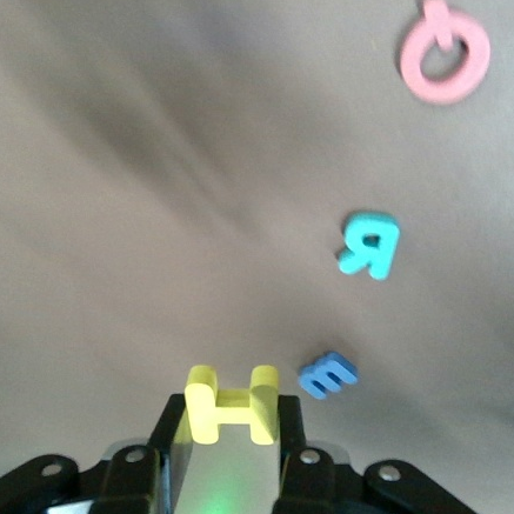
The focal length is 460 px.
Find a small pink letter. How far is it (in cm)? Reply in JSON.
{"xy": [440, 25], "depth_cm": 17.1}
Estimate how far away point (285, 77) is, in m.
0.202
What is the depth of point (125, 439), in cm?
40.6
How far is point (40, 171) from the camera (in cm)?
25.8
